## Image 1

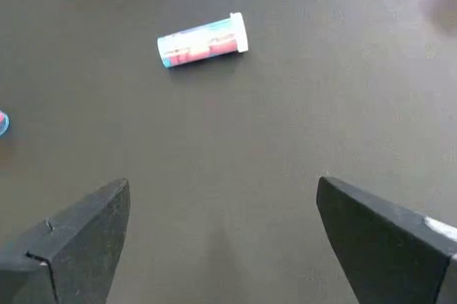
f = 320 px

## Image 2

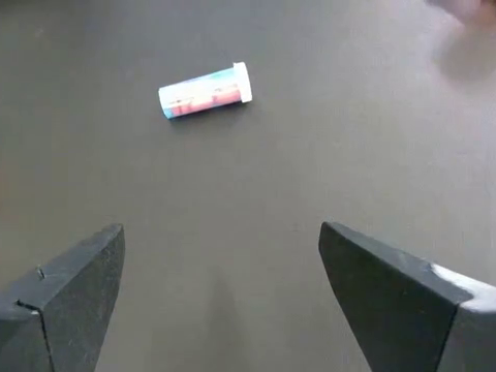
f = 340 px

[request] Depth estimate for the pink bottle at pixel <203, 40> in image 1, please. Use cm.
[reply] 23.0 cm
